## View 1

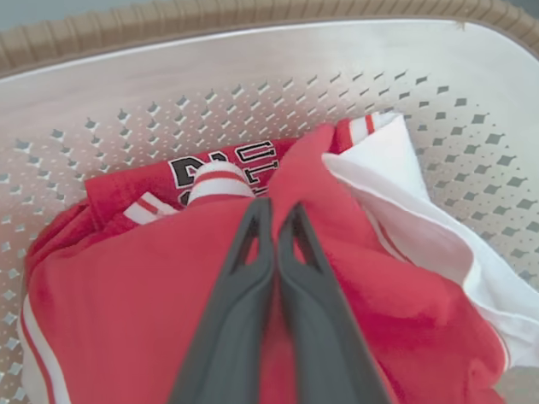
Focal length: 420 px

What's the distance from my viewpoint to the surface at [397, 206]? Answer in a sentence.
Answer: The camera sees the surface at [397, 206] at a depth of 15 cm.
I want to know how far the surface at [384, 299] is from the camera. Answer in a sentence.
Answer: The estimated depth of the surface at [384, 299] from the camera is 12 cm.
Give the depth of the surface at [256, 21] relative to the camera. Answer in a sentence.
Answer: The surface at [256, 21] is at a depth of 14 cm.
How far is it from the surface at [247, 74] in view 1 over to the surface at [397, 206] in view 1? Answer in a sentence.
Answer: The direct distance between the surface at [247, 74] in view 1 and the surface at [397, 206] in view 1 works out to 8 cm.
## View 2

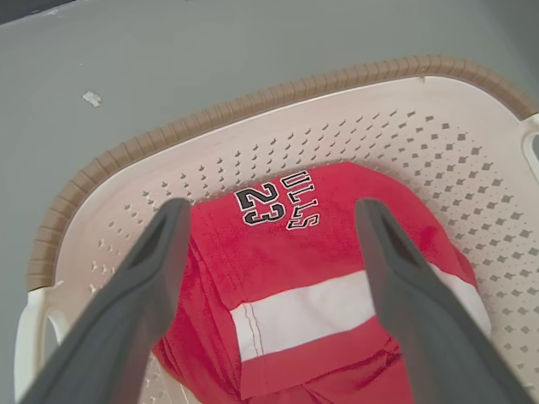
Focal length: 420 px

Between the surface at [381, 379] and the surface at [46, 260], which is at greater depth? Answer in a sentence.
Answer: In terms of distance to the camera, between the surface at [381, 379] and the surface at [46, 260] the larger belongs to the surface at [381, 379].
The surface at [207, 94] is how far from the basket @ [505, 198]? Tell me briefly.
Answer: Straight-line distance, the basket @ [505, 198] to the surface at [207, 94]: 26 cm.
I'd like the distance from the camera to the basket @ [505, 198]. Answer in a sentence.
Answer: In this image, the depth of the basket @ [505, 198] is roughly 27 cm.
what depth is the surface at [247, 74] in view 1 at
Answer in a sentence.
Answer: The camera depth at the surface at [247, 74] in view 1 is 17 cm.
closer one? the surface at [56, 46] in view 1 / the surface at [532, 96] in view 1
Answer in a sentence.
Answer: Out of the surface at [56, 46] in view 1 and the surface at [532, 96] in view 1, closest to the camera is the surface at [56, 46] in view 1.
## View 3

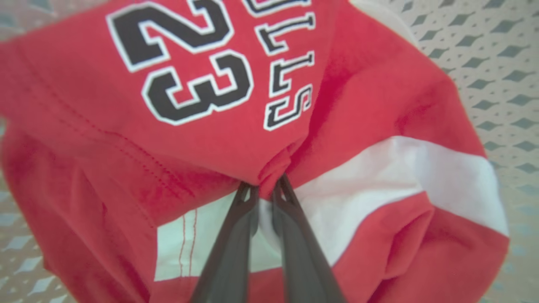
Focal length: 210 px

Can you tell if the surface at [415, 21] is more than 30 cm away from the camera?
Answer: No
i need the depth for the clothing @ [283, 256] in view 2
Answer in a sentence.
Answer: In camera coordinates, the clothing @ [283, 256] in view 2 has a depth of 31 cm.
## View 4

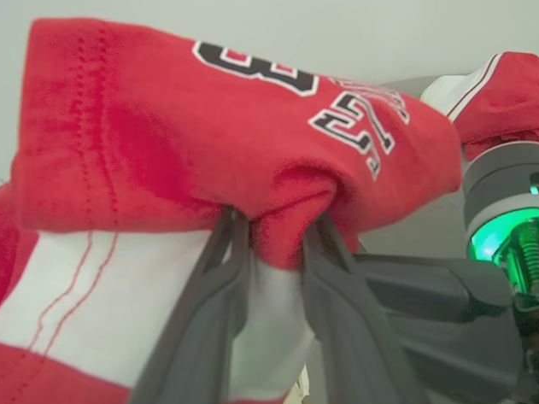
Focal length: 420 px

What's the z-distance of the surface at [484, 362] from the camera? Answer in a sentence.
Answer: The z-distance from the camera to the surface at [484, 362] is 12 cm.
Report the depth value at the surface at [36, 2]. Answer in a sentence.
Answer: The camera sees the surface at [36, 2] at a depth of 47 cm.
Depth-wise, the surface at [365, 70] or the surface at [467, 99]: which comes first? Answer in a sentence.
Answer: Comparing how far the surface at [365, 70] and the surface at [467, 99] are from the camera, the nearer is the surface at [467, 99].
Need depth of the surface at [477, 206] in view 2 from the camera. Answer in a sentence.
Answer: The surface at [477, 206] in view 2 has a depth from the camera of 30 cm.
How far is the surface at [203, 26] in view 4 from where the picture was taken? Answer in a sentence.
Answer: The estimated depth of the surface at [203, 26] in view 4 from the camera is 56 cm.
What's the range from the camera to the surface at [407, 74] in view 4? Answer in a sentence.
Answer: The surface at [407, 74] in view 4 lies at roughly 78 cm from the camera.
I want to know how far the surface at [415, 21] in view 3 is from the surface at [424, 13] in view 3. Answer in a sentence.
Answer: The real-world distance between the surface at [415, 21] in view 3 and the surface at [424, 13] in view 3 is approximately 1 cm.
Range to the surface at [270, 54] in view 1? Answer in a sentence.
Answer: As far as I can tell, the surface at [270, 54] in view 1 is 16 cm from the camera.
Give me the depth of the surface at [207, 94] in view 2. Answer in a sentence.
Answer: The distance between the camera and the surface at [207, 94] in view 2 comes out to 39 cm.
